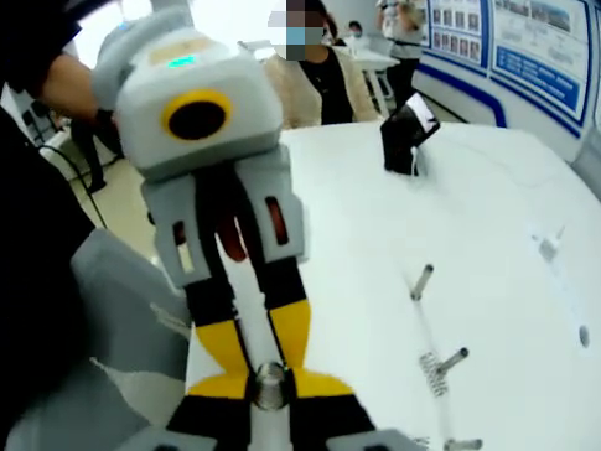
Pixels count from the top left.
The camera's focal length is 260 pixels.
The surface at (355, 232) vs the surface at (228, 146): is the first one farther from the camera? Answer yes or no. yes
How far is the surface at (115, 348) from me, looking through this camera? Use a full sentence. From where the picture was taken, the surface at (115, 348) is about 21.7cm away.
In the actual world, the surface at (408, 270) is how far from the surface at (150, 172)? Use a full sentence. The direct distance between the surface at (408, 270) and the surface at (150, 172) works out to 31.8cm.
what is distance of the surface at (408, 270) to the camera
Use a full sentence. The distance between the lens and the surface at (408, 270) is 32.6cm.
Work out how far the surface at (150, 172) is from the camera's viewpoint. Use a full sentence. The distance between the lens and the surface at (150, 172) is 10.9cm.
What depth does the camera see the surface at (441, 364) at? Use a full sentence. Measured from the camera, the surface at (441, 364) is 22.0cm away.
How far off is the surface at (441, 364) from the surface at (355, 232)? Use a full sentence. The actual distance between the surface at (355, 232) and the surface at (441, 364) is close to 22.5cm.
